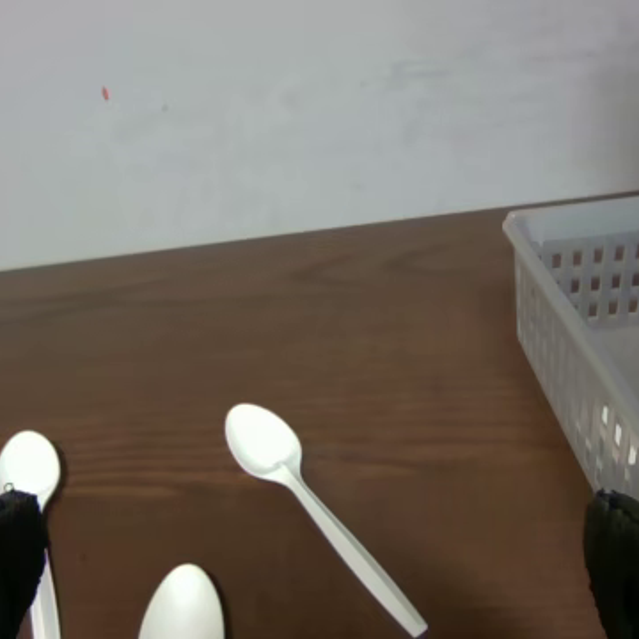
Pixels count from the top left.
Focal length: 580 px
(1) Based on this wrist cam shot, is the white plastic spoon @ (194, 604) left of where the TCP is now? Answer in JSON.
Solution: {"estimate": true}
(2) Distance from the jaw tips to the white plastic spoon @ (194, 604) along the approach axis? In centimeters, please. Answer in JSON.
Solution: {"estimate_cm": 10.4}
